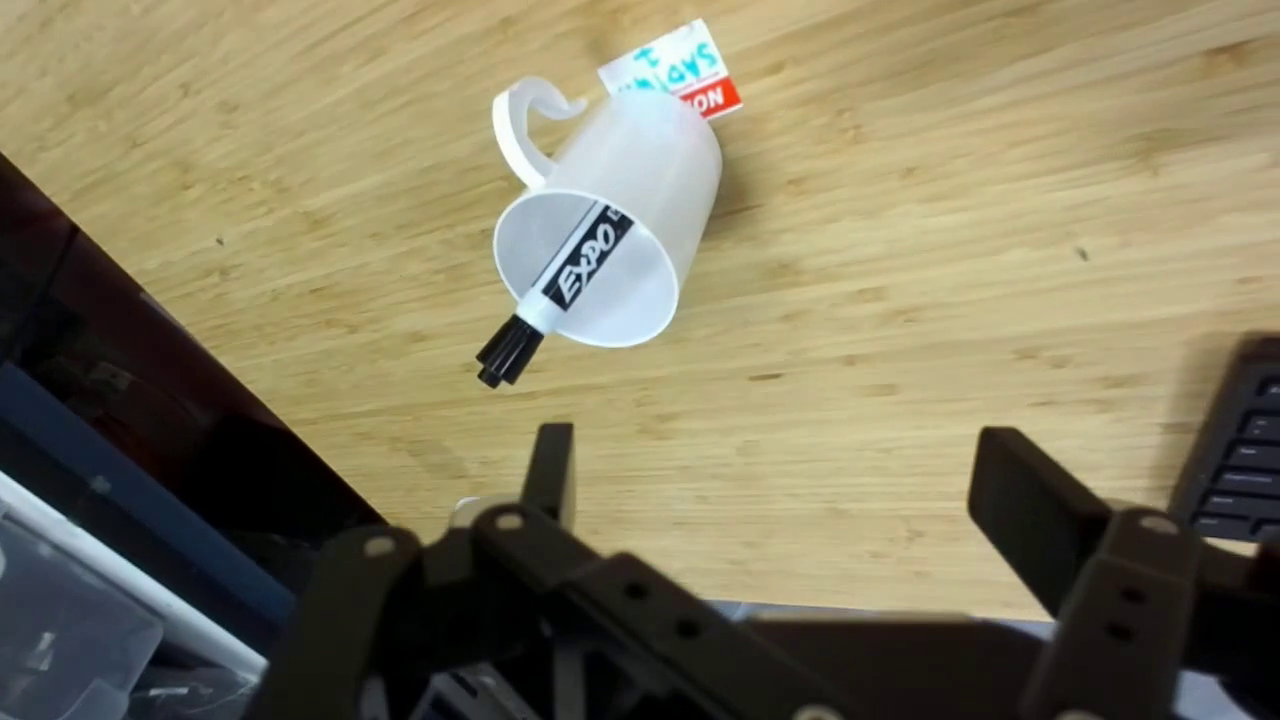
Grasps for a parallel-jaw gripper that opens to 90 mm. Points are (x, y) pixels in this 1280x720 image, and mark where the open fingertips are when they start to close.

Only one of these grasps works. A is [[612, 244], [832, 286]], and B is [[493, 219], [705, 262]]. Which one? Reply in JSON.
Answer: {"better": "B", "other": "finger_hits_object"}

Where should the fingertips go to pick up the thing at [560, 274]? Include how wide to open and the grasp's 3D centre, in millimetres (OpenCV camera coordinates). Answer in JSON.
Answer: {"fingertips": [[489, 210], [713, 249]], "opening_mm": 90, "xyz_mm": [-16, -51, 279]}

